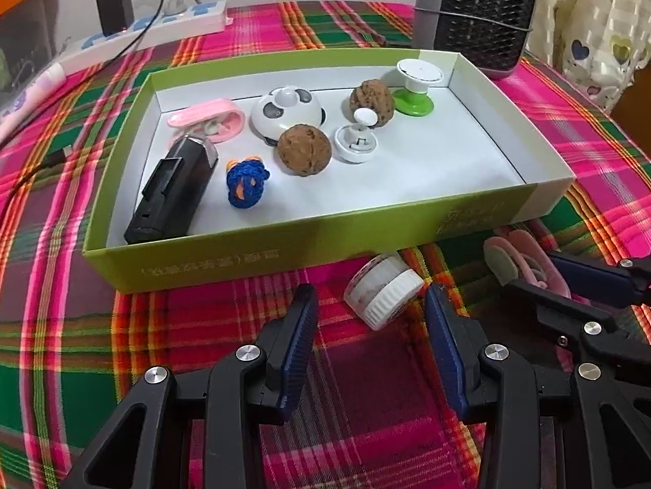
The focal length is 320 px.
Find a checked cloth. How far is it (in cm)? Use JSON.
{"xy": [371, 454], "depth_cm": 9.0}
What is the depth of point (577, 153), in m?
0.232
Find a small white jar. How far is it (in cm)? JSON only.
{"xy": [384, 291], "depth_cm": 10.7}
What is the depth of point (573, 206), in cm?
18.6
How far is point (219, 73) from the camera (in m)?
0.186
